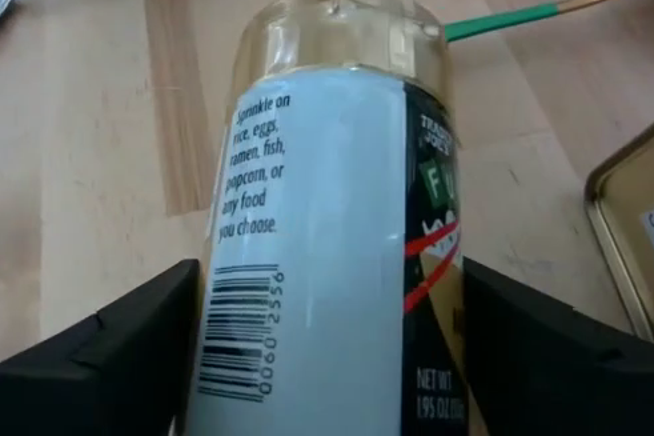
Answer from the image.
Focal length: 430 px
Input: Is the seasoning bottle less than 7 cm from the gripper's fingertips?
Output: yes
